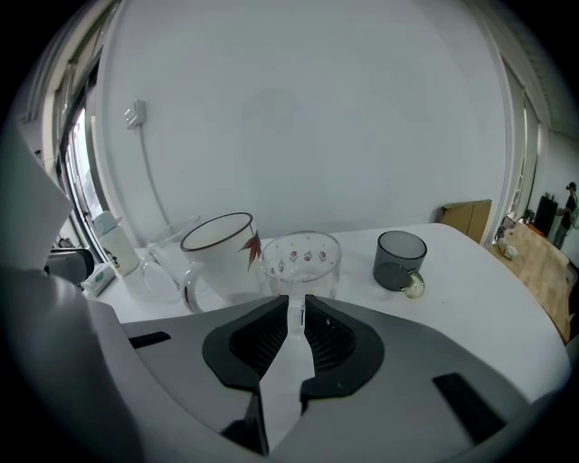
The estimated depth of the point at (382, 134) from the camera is 29.0 cm.
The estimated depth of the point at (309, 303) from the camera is 9.2 cm.
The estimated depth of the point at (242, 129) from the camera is 29.7 cm.
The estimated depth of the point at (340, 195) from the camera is 37.5 cm.
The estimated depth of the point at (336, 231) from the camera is 42.3 cm.
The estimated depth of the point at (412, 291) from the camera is 11.4 cm.
